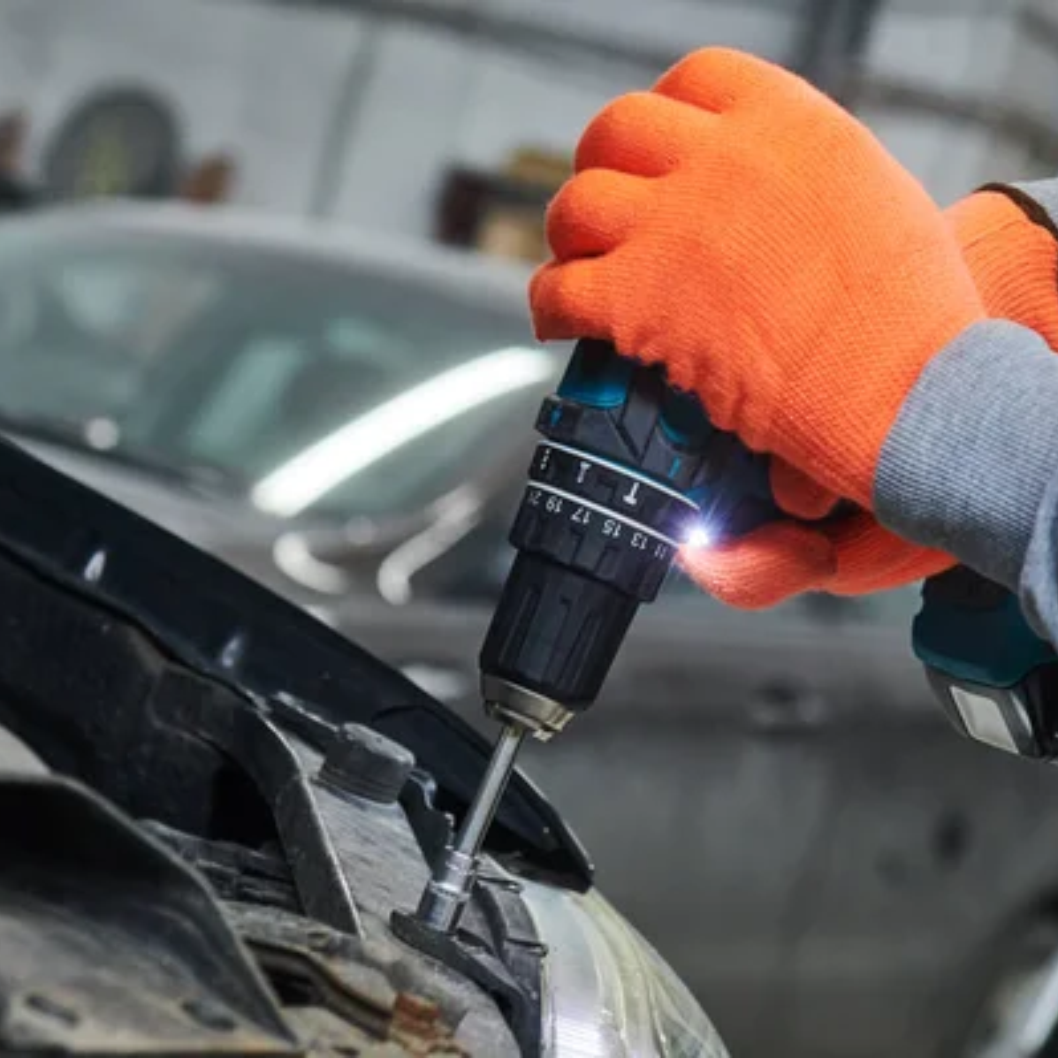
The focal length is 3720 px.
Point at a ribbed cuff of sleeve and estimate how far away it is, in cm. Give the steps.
Position in the image: (985, 444)
Edge pixels: (926, 542), (1046, 346)
Span in the image = sqrt((1046 - 926)^2 + (542 - 346)^2) = 230 px
Physical span ≈ 7.4 cm
Distance = focal length * physical span / span in the image = 3720 * 7.4 / 230 = 119.7 cm
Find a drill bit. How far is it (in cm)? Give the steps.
Position in the image: (470, 839)
Edge pixels: (433, 929), (518, 725)
Span in the image = sqrt((518 - 433)^2 + (929 - 725)^2) = 221 px
Physical span ≈ 7.6 cm
Distance = focal length * physical span / span in the image = 3720 * 7.6 / 221 = 127.9 cm
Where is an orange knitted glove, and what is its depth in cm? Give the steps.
Position in the image: (770, 298)
Edge pixels: (674, 70), (897, 584)
Span in the image = sqrt((897 - 674)^2 + (584 - 70)^2) = 560 px
Physical span ≈ 18.9 cm
Distance = focal length * physical span / span in the image = 3720 * 18.9 / 560 = 125.5 cm
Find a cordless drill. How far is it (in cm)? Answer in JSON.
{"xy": [632, 542], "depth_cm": 129.0}
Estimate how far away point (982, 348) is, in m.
1.227
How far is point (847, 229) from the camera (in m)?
1.253
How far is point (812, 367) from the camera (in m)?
1.232
